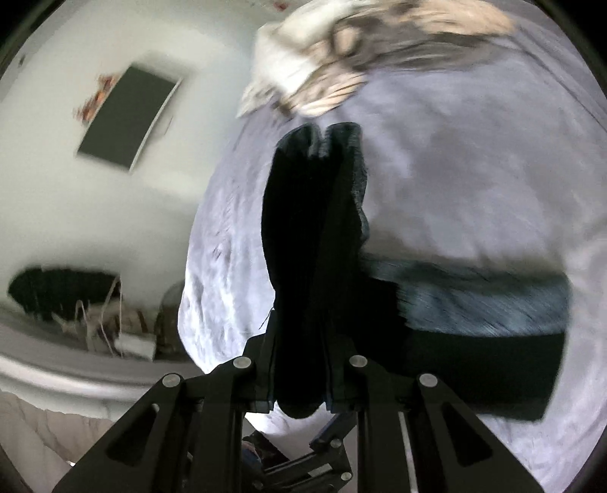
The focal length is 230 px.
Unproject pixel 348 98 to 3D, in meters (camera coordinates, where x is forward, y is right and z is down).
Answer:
(0.395, 0.103, -0.333)

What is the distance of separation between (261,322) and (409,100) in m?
0.484

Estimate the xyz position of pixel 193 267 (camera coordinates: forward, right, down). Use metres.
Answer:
(0.716, -0.349, 0.032)

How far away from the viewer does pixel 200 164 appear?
1251 millimetres

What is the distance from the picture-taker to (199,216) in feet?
2.551

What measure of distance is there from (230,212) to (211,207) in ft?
0.524

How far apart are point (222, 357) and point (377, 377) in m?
0.508

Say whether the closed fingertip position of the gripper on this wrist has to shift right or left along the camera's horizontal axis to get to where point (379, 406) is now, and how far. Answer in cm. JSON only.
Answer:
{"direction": "right", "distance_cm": 2.3}

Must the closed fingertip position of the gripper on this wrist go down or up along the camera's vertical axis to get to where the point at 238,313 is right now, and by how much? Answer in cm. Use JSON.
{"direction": "down", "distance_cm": 8.3}

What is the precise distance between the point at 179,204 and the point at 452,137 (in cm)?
137.3

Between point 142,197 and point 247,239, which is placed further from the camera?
point 142,197

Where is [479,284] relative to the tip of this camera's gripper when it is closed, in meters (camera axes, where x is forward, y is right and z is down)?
(0.057, 0.185, -0.009)

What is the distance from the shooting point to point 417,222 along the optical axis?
265 mm

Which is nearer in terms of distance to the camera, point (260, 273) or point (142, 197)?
point (260, 273)

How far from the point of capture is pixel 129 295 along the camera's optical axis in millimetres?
1129

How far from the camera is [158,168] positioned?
3.608 feet

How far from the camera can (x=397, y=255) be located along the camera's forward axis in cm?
27.5

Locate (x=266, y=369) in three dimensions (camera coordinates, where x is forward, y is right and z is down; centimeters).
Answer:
(7.9, -1.2, 4.1)

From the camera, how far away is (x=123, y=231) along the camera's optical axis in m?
1.043

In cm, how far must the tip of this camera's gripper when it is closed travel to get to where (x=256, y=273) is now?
34.3

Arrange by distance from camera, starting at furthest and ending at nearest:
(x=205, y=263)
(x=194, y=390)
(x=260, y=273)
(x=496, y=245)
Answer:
(x=205, y=263) → (x=260, y=273) → (x=496, y=245) → (x=194, y=390)

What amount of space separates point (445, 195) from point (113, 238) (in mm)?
1450

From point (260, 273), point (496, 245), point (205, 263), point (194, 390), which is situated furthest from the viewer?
point (205, 263)

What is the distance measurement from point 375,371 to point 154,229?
142.3cm

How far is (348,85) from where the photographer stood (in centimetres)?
39.4

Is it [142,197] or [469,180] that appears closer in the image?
[469,180]

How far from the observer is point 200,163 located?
1247mm
